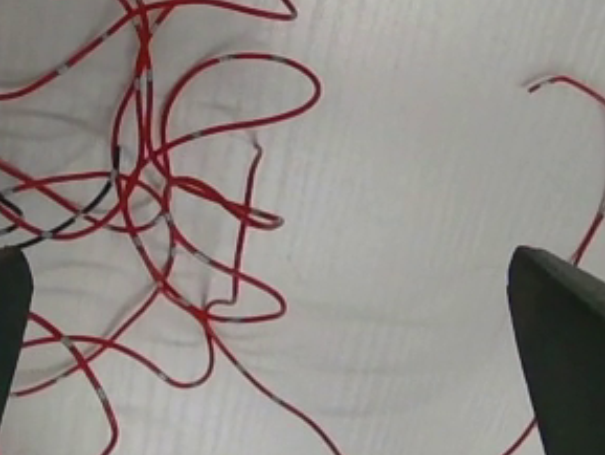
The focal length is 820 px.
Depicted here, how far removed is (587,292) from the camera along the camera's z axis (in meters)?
0.12

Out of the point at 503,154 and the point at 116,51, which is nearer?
the point at 116,51

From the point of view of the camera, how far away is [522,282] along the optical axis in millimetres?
147

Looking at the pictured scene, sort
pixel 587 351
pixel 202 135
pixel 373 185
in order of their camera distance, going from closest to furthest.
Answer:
pixel 587 351, pixel 202 135, pixel 373 185

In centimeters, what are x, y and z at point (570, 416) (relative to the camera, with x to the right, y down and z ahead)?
(3.8, 2.7, 12.3)

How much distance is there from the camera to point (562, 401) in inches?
4.95

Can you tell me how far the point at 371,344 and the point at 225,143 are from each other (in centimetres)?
8.7

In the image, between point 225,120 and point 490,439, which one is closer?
point 225,120

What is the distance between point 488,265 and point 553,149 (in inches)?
1.64

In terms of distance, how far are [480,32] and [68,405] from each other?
0.16m

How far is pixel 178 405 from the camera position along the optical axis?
10.01 inches

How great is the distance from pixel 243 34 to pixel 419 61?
5.1 cm

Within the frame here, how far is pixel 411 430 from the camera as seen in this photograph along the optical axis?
288 mm

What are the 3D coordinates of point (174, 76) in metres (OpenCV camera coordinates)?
(-0.035, -0.039, 0.207)

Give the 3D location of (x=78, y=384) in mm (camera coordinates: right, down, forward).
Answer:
(-68, 46, 240)

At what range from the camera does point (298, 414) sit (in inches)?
10.61

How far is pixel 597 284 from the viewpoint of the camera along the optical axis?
0.400 feet

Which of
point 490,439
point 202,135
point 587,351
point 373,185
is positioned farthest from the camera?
point 490,439

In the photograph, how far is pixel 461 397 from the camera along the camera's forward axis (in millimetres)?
287

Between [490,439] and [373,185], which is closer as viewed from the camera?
[373,185]

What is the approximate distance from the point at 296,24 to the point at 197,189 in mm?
52

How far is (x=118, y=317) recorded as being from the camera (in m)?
0.23

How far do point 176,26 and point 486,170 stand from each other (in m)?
0.10
